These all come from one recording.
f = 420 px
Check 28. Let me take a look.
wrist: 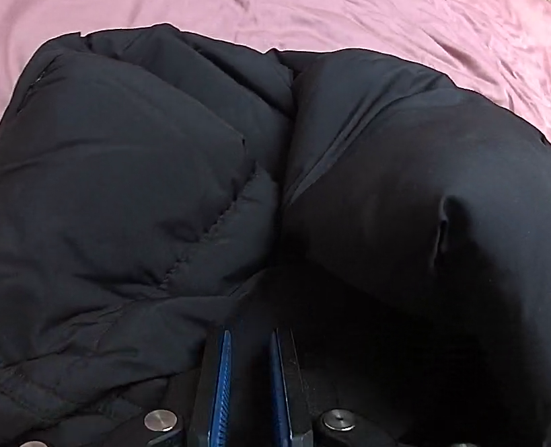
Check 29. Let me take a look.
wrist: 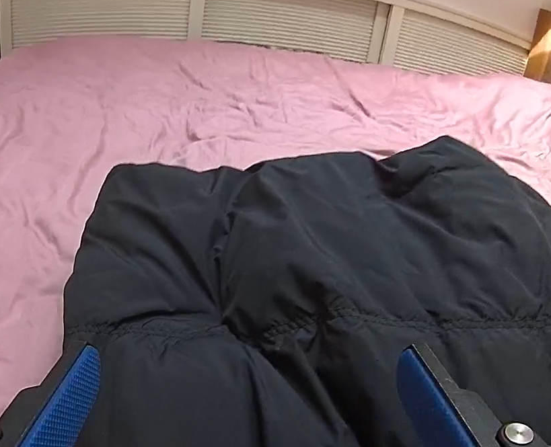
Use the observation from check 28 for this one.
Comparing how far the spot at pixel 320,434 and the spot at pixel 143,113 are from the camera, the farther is the spot at pixel 143,113.
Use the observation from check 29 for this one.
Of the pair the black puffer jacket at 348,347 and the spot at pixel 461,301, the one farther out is the spot at pixel 461,301.
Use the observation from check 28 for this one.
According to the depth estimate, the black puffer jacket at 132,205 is 4.9 inches from the camera.
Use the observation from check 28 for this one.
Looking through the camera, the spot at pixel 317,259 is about 5.1 inches away.
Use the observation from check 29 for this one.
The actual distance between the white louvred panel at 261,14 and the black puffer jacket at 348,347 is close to 56.1 inches.
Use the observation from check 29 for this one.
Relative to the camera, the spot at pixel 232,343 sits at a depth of 9.1 inches.
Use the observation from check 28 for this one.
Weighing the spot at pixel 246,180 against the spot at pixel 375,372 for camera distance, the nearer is the spot at pixel 375,372.
